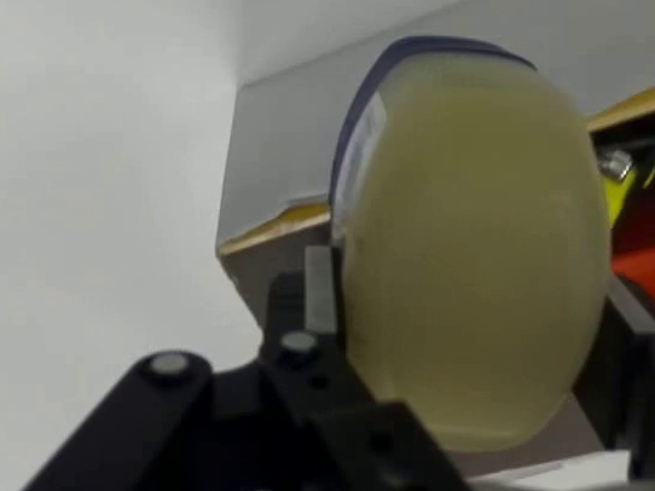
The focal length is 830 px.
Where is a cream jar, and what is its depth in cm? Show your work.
Position in the image: (480, 224)
Edge pixels: (340, 264), (610, 226)
Apparent span = sqrt((610 - 340)^2 + (264 - 226)^2) = 273 px
True span ≈ 4.6 cm
Distance from the camera = focal length * true span / apparent span = 830 * 4.6 / 273 = 14.0 cm
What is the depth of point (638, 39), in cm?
25.5
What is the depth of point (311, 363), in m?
0.121
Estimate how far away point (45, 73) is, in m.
0.353
